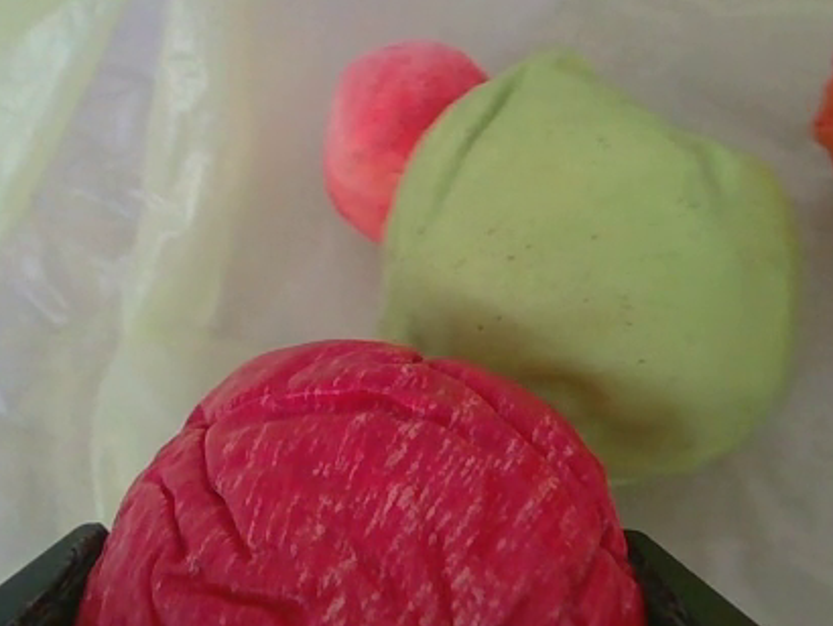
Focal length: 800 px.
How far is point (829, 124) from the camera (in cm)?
12.2
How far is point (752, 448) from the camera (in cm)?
13.8
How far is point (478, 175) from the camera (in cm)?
12.0
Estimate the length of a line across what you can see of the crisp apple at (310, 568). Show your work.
Actual size: about 5.4 cm
Edge pixels: (94, 568), (630, 568)
Size in pixels = 630 - 94 = 536 px
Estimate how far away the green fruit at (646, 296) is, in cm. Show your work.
Actual size: about 6.4 cm
Edge pixels: (417, 150), (783, 384)
Size in pixels = sqrt((783 - 417)^2 + (384 - 150)^2) = 434 px
Distance from the camera = focal length * actual size / size in pixels = 800 * 6.4 / 434 = 11.8 cm
